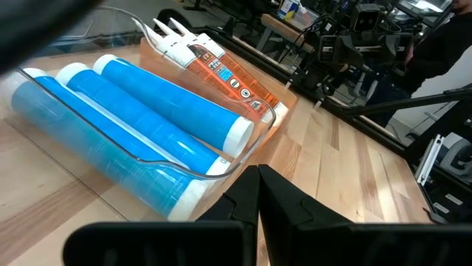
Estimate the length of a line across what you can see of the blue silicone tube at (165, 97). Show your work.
Physical size ≈ 22.1 cm
Edges: (97, 61), (247, 142)
Size in pixels = √((247 − 97)² + (142 − 61)²) = 170 px
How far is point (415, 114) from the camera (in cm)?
267.7
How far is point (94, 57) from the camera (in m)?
0.386
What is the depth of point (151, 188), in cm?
20.8
